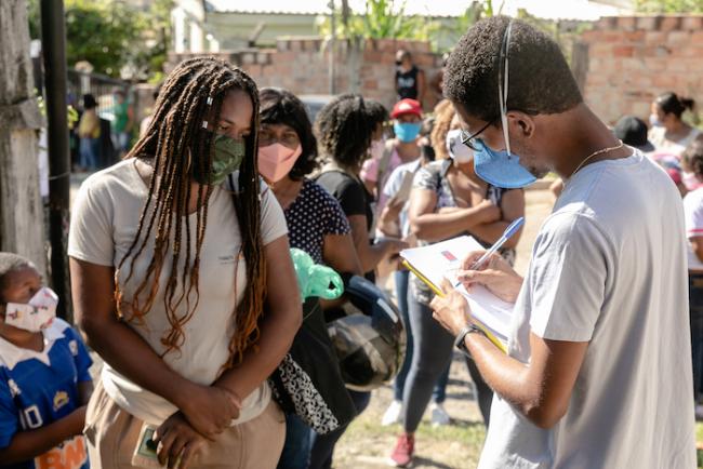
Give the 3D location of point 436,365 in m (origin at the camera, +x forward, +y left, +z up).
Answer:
(4.32, -0.42, -0.65)

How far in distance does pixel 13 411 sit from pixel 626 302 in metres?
2.00

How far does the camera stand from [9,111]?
3.86m

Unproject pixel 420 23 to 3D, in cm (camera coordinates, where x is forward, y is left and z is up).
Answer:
(1611, -127, 390)

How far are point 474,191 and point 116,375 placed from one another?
2.27 metres

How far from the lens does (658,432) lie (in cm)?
196

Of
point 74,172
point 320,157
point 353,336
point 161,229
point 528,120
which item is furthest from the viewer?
point 74,172

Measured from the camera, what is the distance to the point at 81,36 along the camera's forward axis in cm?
2297

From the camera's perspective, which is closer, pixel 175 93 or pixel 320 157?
pixel 175 93

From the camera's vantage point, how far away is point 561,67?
1827 mm

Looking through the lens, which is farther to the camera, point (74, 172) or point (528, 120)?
point (74, 172)

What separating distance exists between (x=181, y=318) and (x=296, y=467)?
1146 mm

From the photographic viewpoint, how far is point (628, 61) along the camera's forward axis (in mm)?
11758

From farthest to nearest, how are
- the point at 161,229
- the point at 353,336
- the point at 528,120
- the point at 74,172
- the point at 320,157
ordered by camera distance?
the point at 74,172 → the point at 320,157 → the point at 353,336 → the point at 161,229 → the point at 528,120

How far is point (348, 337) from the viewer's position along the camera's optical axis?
315cm

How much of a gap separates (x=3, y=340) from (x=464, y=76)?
1.85 meters

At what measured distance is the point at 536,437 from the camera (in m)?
1.93

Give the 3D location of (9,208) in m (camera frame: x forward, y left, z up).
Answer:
(4.06, 1.59, 0.12)

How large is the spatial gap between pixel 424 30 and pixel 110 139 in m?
6.29

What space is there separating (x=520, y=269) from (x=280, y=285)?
20.3ft

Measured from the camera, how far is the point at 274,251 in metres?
2.41

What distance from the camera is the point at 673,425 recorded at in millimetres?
1987

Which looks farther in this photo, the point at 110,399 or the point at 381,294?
the point at 381,294
